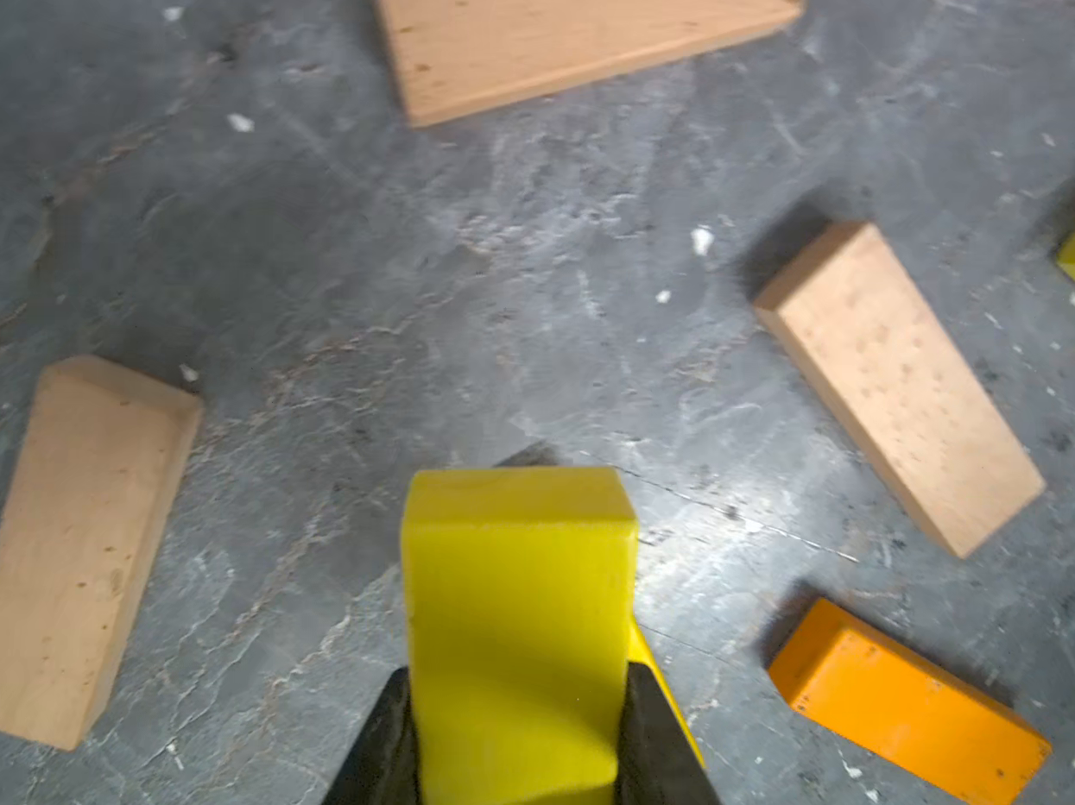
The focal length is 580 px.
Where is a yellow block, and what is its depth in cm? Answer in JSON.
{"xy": [521, 543], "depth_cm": 6.7}
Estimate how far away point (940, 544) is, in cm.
16.1
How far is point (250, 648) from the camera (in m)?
0.158
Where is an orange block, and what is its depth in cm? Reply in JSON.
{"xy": [844, 672], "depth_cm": 16.1}
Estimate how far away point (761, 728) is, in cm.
18.0
